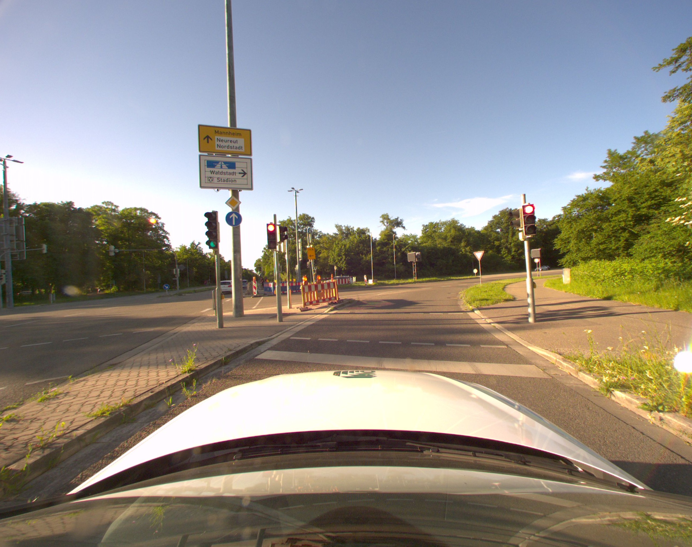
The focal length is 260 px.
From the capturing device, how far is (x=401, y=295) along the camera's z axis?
1629cm

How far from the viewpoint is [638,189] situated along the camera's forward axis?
19.7m

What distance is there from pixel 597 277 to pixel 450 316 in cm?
1028

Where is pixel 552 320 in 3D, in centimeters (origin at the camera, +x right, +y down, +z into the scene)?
(547, 129, 703)

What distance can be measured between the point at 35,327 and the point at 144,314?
325 cm

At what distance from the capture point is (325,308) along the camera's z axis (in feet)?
35.8

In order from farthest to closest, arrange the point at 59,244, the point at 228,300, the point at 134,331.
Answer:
the point at 59,244 > the point at 228,300 > the point at 134,331

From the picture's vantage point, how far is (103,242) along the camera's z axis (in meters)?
53.0

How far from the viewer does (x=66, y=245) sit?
41.5m

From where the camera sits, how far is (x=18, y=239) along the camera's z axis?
25594 mm

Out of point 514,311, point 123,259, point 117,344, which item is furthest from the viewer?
point 123,259

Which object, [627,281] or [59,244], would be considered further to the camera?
[59,244]

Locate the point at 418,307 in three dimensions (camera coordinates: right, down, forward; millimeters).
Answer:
(2858, 1484, 11003)

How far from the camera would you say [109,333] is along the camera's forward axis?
308 inches

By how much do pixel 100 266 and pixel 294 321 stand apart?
63.9 metres

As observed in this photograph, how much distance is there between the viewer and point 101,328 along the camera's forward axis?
8692 mm

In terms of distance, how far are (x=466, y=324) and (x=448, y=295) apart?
27.4 feet

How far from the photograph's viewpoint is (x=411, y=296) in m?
16.1

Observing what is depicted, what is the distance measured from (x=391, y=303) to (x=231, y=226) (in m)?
7.79

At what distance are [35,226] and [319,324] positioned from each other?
186 feet

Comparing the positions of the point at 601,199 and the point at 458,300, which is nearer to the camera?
the point at 458,300

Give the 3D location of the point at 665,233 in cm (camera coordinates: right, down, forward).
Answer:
(1479, -179, 1216)
